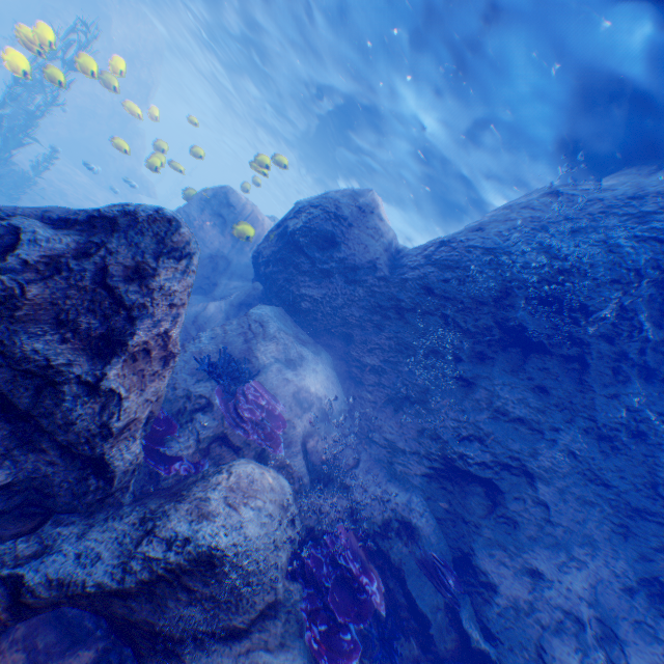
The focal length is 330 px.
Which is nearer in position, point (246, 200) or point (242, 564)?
point (242, 564)

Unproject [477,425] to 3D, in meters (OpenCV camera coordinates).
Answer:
(2.71, 1.75, 6.18)

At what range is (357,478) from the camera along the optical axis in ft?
20.0

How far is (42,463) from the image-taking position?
3297 millimetres

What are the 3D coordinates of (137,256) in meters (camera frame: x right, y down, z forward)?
(-2.06, -0.79, 3.51)

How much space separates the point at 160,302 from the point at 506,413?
19.6 feet

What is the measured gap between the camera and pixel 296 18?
40.9ft

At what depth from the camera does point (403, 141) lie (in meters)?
13.7

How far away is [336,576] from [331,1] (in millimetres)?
14954

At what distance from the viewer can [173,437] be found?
4.97 metres

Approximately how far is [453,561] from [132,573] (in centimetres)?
507

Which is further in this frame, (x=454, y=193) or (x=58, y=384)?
(x=454, y=193)

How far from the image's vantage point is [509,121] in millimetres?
9070

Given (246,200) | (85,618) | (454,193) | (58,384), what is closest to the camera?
(58,384)

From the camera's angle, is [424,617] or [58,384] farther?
[424,617]

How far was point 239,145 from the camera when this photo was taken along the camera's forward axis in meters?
41.2

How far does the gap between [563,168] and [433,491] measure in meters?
9.04

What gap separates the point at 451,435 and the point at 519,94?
844cm

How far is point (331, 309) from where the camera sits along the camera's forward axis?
761 cm

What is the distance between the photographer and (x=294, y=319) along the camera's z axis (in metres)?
8.07

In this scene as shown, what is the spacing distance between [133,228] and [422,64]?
10.3 meters

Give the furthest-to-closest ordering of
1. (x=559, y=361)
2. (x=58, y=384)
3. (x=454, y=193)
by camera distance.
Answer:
(x=454, y=193)
(x=559, y=361)
(x=58, y=384)

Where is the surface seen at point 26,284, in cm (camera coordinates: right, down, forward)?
(-267, -41, 290)
